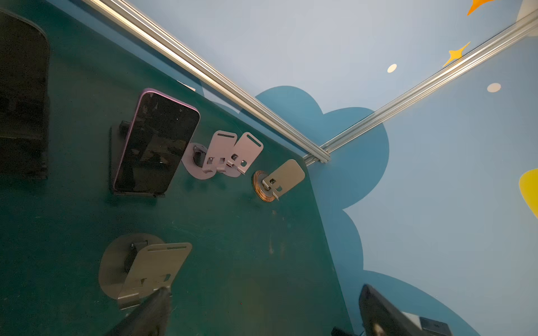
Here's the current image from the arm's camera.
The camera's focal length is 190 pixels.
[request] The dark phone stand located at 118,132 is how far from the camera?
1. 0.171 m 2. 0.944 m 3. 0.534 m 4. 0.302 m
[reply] 4
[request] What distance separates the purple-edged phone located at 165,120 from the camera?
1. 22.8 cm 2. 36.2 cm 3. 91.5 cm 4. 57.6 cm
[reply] 1
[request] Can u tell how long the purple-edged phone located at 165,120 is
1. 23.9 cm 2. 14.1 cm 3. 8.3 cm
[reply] 2
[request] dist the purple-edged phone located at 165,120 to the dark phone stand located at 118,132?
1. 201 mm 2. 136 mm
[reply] 2
